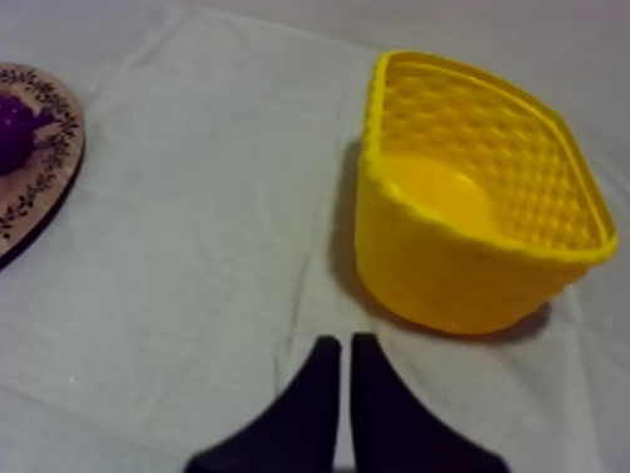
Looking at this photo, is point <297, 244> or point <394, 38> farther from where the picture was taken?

point <394, 38>

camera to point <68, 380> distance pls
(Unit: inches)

10

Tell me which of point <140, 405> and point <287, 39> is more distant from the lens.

point <287, 39>

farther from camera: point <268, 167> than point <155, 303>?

Yes

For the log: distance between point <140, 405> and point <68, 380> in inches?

2

